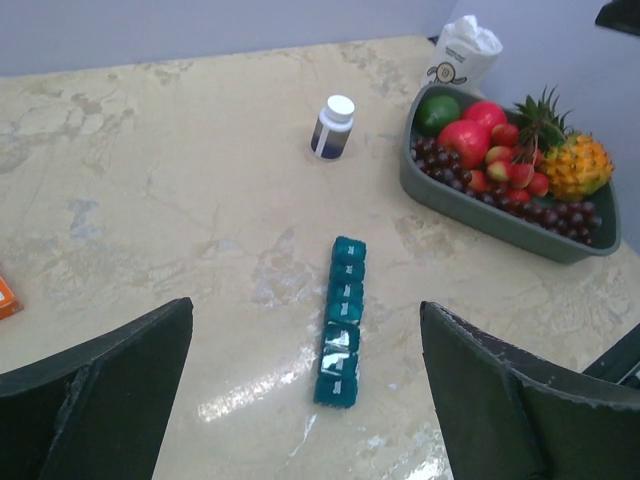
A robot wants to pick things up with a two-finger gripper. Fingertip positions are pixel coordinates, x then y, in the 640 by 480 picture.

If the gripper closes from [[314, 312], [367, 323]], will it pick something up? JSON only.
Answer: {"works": true}

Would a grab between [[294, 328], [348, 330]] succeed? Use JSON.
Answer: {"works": false, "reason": "finger_hits_object"}

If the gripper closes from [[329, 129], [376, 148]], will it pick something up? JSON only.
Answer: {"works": false, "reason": "finger_hits_object"}

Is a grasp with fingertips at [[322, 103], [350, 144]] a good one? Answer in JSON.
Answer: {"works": true}

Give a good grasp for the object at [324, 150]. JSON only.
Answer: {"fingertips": [[311, 115], [358, 131]]}

